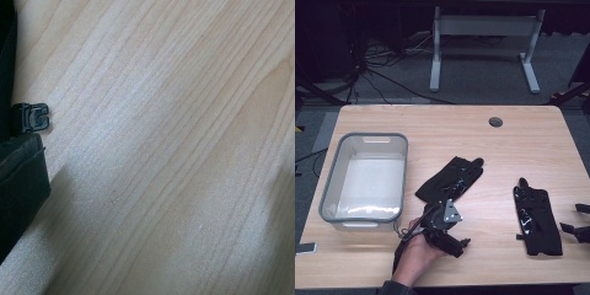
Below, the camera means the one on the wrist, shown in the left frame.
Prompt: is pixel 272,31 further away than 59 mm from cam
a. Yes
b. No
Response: a. Yes

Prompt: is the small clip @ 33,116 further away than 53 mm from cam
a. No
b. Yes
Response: b. Yes

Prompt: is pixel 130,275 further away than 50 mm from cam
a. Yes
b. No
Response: a. Yes

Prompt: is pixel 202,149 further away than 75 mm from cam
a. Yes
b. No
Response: a. Yes

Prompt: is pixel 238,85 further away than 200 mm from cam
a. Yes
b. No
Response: b. No

